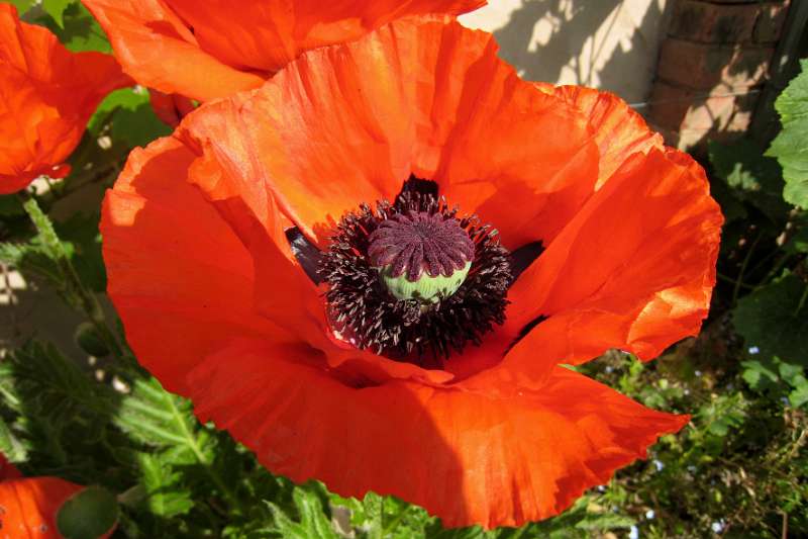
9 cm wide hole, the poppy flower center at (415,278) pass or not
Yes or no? yes
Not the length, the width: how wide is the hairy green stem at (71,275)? 0.4 cm
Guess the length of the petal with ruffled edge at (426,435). 10.7 cm
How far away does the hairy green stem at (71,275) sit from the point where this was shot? 35.0 cm
